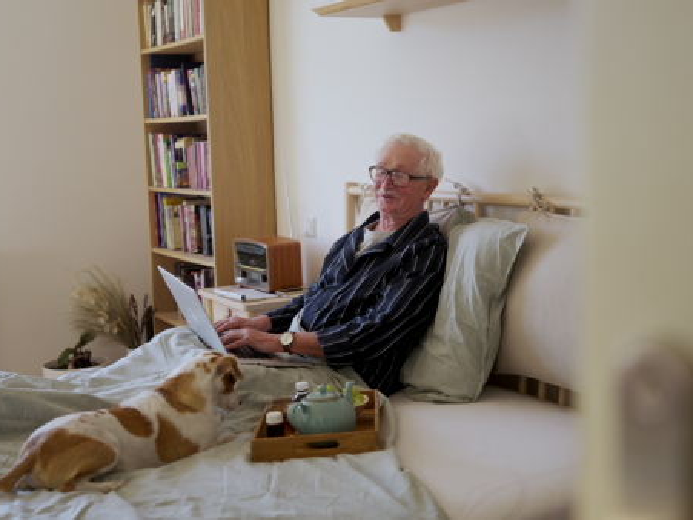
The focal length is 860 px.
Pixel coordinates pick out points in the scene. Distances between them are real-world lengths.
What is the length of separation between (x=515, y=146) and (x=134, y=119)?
7.77 feet

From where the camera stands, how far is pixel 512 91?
2.47 meters

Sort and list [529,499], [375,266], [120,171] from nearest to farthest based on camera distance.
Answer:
[529,499] → [375,266] → [120,171]

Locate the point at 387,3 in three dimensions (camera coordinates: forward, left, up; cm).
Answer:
(265, -13, 79)

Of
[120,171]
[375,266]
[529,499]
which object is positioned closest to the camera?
[529,499]

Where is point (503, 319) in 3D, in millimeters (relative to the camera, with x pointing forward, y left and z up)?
(2186, -398, -150)

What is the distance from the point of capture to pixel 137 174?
4.26 metres

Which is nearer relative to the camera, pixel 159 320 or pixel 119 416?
pixel 119 416

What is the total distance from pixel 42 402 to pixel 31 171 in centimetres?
231

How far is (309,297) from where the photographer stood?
8.70 ft

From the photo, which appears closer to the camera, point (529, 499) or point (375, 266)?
point (529, 499)

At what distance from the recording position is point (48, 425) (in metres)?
1.69

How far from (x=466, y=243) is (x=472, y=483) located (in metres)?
0.77

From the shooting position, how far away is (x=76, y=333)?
410 cm

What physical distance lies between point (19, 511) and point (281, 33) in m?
2.51

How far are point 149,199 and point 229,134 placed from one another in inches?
29.1

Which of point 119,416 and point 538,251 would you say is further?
point 538,251

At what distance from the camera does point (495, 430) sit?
76.5 inches

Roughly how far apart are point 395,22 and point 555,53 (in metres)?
0.77

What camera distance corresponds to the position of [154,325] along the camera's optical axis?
4167 mm

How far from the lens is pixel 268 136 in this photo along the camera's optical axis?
3697 mm

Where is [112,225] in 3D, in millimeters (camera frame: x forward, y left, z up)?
(4202, 1141, 169)

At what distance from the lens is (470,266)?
2.18 metres
